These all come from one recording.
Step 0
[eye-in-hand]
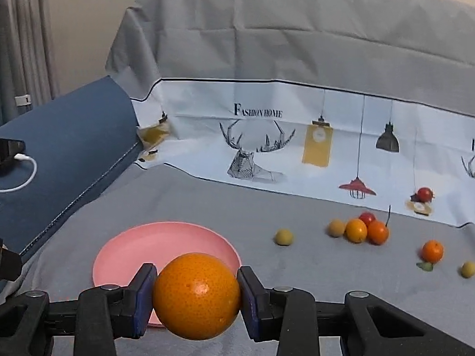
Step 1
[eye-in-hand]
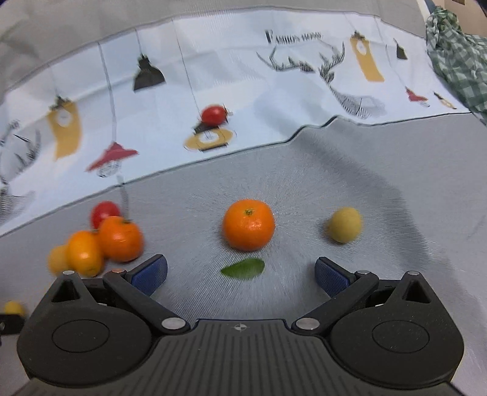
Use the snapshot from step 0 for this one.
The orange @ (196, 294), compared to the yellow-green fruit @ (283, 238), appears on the left side in the image.
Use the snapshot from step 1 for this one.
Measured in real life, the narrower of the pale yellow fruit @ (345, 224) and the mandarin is the pale yellow fruit.
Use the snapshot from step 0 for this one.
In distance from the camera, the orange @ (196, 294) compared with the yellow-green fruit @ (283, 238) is closer.
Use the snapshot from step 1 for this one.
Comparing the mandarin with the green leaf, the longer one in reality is the mandarin.
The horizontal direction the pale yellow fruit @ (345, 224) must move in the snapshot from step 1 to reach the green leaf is left.
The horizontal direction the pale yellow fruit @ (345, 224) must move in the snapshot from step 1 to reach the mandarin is left.
